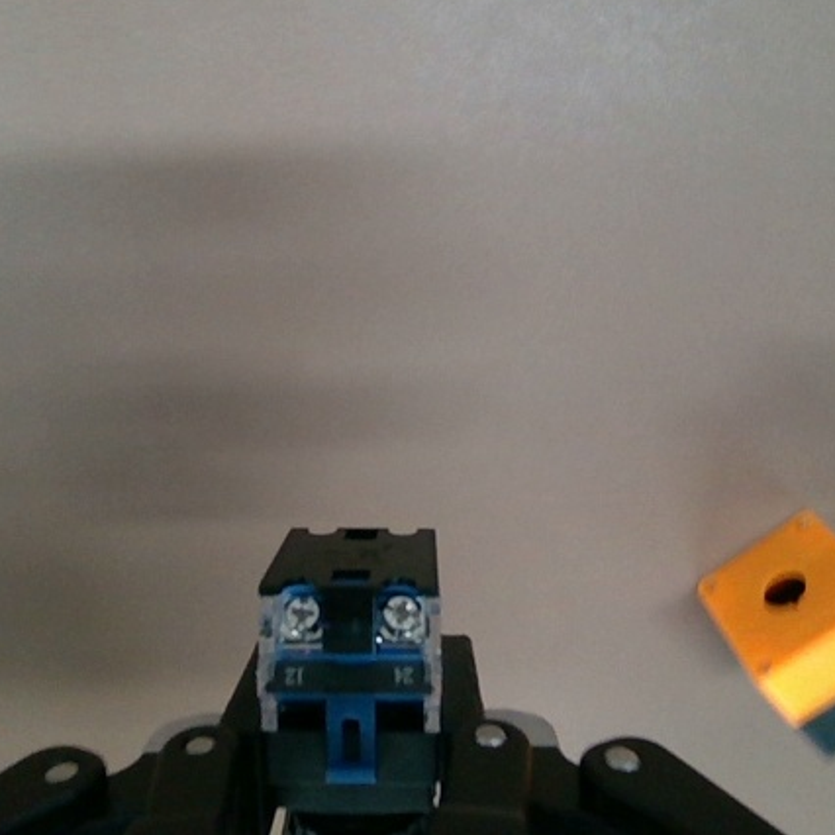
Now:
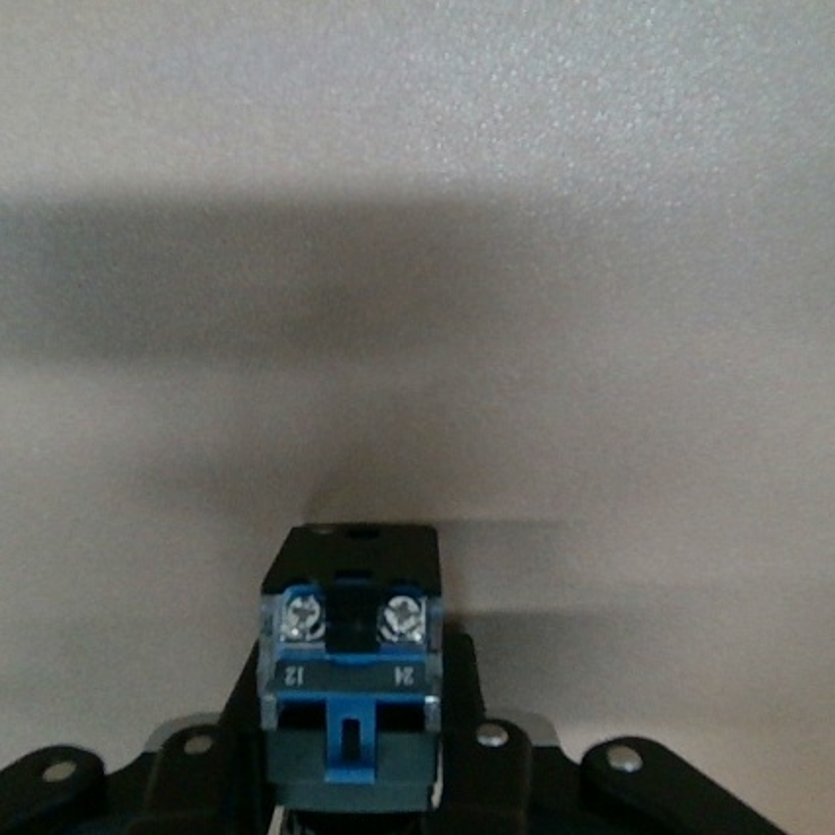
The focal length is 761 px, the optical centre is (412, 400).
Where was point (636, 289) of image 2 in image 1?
[673, 236]
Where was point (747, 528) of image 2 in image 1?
[714, 338]
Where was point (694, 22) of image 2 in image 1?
[702, 132]
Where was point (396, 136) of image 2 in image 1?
[584, 174]
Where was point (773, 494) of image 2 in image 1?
[725, 323]
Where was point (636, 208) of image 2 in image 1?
[675, 204]
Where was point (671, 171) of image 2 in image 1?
[690, 189]
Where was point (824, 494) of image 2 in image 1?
[746, 324]
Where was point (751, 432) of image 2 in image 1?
[717, 296]
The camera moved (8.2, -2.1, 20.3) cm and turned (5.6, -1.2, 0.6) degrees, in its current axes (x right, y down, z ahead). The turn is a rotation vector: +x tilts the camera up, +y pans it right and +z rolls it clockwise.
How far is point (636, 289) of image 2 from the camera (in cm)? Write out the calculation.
In image 1: (673, 236)
Lens distortion: small
Without the rotation = (673, 236) rotated by (-5.6, 1.2, -0.6) degrees = (685, 309)
Shift in x = 685 - 636 = 49 px
Pixels from centre = 685 - 412 = 273 px
Depth = (focal length · move right - pixels from centre · move ahead) / shift = (761 · 8.2 - 273 · 20.3) / 49 = (6240.2 - 5541.9) / 49 = 698.3 / 49 = 14.3 cm
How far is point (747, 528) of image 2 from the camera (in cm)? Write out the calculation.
In image 1: (714, 338)
Lens distortion: small
Without the rotation = (714, 338) rotated by (-5.6, 1.2, -0.6) degrees = (731, 409)
Shift in y = 409 - 528 = -119 px
Pixels from centre = 409 - 400 = 9 px
Depth = (focal length · move down - pixels from centre · move ahead) / shift = (761 · (-2.1) - 9 · 20.3) / (-119) = (-1598.1 - 182.7) / (-119) = -1780.8 / (-119) = 15.0 cm
